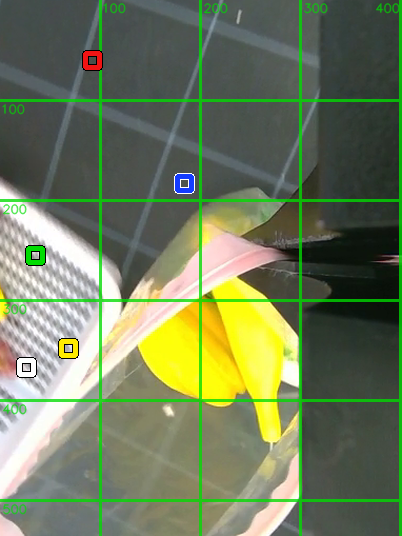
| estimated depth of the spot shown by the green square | 42.8 cm |
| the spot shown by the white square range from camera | 46.0 cm |
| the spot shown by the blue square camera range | 38.3 cm |
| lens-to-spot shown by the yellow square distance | 44.5 cm |
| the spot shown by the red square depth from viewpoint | 37.8 cm |
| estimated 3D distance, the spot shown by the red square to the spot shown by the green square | 20.2 cm |
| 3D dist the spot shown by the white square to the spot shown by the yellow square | 5.9 cm |
